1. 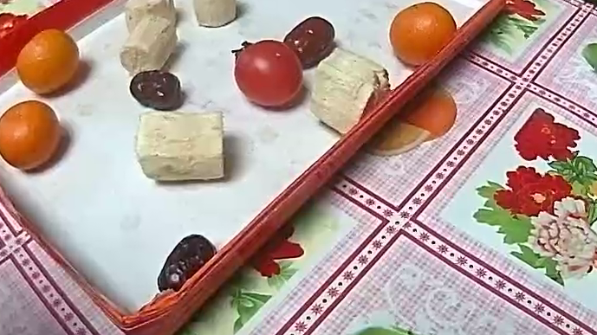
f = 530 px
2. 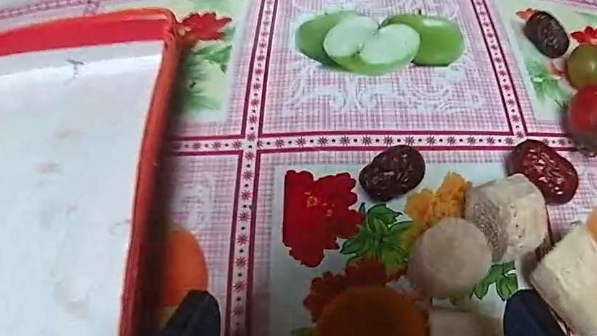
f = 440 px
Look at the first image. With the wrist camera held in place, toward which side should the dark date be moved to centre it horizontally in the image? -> right
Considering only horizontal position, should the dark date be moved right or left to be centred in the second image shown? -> left
